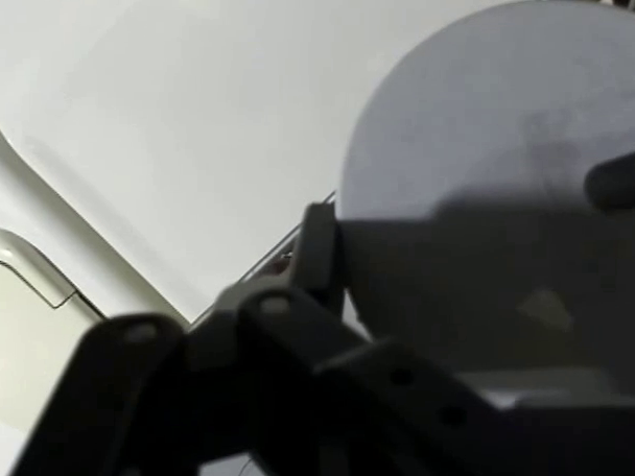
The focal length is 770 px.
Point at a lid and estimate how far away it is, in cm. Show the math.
Location: (567, 205)
Edges: (527, 371), (615, 10)
Apparent size = √((615 − 527)² + (371 − 10)²) = 372 px
Actual size ≈ 6.9 cm
Depth = focal length × actual size / apparent size = 770 × 6.9 / 372 = 14.3 cm
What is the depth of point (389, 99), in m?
0.15
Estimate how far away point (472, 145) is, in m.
0.15
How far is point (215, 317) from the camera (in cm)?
12.3
